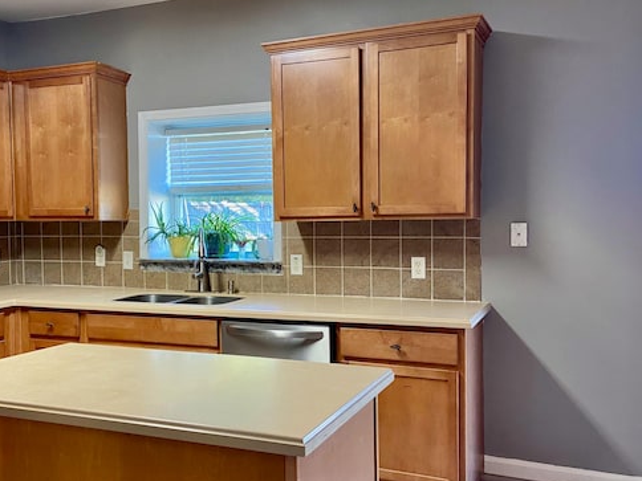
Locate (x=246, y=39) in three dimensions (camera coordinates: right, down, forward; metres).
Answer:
(-0.44, -1.18, 3.86)

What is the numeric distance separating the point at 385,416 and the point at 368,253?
952 millimetres

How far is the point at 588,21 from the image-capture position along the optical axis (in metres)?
3.18

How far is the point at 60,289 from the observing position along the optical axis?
4.13m

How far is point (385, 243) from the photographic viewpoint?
3575 millimetres

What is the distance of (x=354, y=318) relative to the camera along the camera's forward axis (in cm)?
299

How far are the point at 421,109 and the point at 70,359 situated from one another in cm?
193

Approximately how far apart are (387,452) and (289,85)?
1.86 meters

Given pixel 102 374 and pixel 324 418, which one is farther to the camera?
pixel 102 374

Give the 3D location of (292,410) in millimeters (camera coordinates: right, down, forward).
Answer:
(-66, 393, 1511)

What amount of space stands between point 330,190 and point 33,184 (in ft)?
6.38

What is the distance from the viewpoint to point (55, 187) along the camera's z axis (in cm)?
394

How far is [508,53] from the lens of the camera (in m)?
3.31

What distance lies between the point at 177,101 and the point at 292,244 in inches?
45.8

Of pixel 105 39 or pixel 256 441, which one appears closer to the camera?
pixel 256 441

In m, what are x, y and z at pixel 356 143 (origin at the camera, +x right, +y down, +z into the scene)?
(0.17, -0.47, 3.24)

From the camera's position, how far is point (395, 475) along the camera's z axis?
2.99m

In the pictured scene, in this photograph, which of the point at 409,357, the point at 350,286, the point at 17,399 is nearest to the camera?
the point at 17,399

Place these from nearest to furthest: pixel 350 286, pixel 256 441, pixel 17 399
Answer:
pixel 256 441 → pixel 17 399 → pixel 350 286

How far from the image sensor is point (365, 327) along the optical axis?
9.84ft

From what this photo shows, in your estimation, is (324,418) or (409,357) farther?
(409,357)

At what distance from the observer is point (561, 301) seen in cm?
325

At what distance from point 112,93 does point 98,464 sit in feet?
9.73
